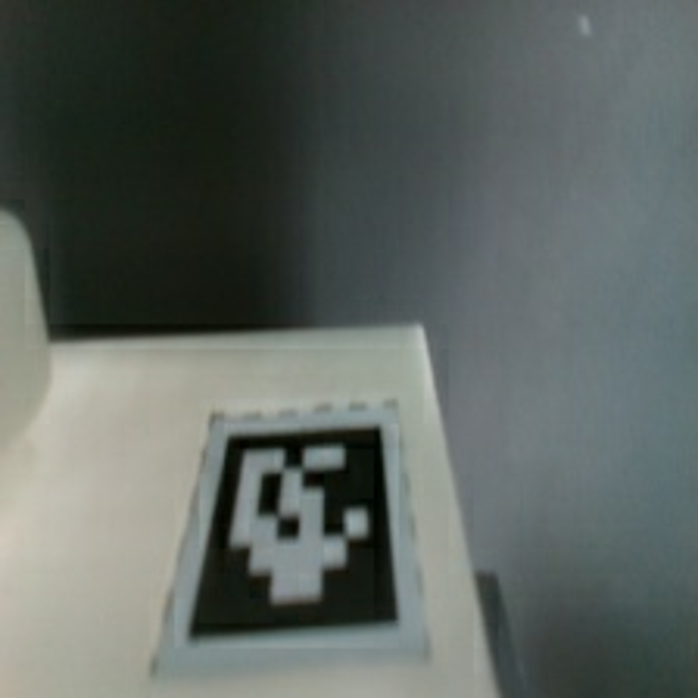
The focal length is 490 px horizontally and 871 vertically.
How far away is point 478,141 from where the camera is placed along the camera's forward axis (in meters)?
0.110

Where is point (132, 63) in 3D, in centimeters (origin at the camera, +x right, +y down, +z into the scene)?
(-4.5, -3.2, 9.9)

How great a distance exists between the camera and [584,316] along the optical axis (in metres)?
0.122

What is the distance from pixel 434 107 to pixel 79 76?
0.073 metres

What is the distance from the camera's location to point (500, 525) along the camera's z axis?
13.5 cm

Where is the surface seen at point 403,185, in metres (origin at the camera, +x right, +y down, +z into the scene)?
(0.011, -0.020, 0.111)

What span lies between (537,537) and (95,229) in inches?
4.69

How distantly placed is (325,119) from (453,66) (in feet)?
0.092

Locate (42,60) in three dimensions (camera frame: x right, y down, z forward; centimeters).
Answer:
(-6.2, -3.2, 9.8)

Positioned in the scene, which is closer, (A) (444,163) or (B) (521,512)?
(A) (444,163)

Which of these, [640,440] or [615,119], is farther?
[640,440]

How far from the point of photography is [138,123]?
102mm

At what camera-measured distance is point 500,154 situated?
11.1cm

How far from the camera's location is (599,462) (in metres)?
0.133

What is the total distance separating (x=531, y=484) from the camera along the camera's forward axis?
0.132 metres

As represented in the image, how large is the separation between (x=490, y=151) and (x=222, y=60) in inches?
2.32

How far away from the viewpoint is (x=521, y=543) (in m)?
0.137

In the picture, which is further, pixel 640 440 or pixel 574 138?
pixel 640 440

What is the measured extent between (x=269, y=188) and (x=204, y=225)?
15 mm

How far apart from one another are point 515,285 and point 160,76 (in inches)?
3.28

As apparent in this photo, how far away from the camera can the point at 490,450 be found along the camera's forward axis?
12.9 centimetres
